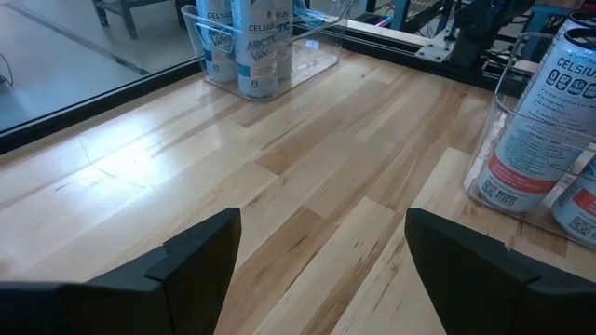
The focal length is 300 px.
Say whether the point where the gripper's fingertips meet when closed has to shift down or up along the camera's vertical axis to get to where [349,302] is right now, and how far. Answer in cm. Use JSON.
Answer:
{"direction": "down", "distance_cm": 8.3}

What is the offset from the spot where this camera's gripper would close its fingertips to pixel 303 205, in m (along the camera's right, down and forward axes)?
(-0.007, 0.016, 0.194)

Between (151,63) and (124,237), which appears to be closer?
(124,237)

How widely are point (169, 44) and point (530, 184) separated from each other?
11.253 ft

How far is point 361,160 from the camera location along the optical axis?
0.357 metres

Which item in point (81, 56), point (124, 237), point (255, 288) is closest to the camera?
point (255, 288)

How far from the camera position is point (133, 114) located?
0.418 meters

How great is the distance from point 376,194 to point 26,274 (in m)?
0.316

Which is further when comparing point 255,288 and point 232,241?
point 255,288

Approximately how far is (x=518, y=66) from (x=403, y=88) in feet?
0.783

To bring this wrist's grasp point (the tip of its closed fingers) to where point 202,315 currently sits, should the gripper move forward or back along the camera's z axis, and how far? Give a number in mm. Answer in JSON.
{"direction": "back", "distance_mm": 34}

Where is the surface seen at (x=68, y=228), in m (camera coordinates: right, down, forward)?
(-0.214, 0.054, 0.275)

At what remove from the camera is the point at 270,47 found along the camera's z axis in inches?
16.36

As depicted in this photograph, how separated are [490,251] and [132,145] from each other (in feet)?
1.283

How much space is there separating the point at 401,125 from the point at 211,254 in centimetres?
38.4

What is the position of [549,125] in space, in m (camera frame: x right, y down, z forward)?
(0.201, -0.036, 0.240)

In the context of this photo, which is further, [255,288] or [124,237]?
[124,237]

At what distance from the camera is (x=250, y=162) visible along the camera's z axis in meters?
0.349

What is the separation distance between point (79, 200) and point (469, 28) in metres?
0.590

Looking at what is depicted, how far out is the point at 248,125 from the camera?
0.406m

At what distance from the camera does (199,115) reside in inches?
16.57

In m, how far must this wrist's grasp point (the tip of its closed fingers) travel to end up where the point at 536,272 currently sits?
0.062

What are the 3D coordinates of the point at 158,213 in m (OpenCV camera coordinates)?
(-0.137, 0.042, 0.291)

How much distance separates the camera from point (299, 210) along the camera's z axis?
29.8 centimetres

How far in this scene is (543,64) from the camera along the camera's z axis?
23.3 centimetres

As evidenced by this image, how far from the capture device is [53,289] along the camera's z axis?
0.035 metres

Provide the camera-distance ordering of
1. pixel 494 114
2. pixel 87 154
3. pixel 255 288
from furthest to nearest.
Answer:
pixel 494 114 > pixel 87 154 > pixel 255 288
